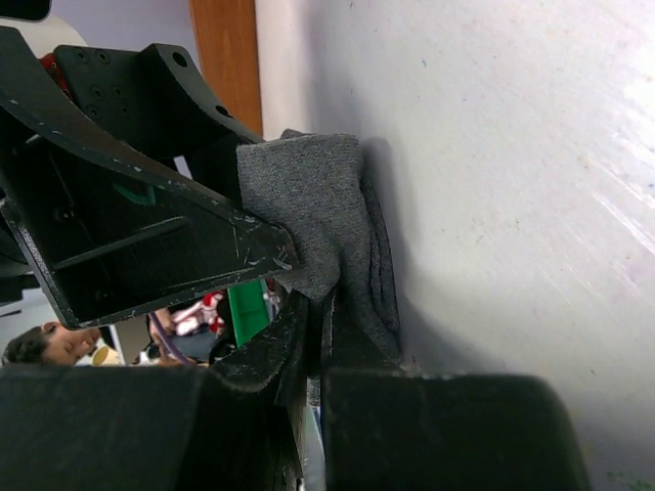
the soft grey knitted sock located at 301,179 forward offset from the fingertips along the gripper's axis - 0.5 in
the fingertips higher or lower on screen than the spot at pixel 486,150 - lower
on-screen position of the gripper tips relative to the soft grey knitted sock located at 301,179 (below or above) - below
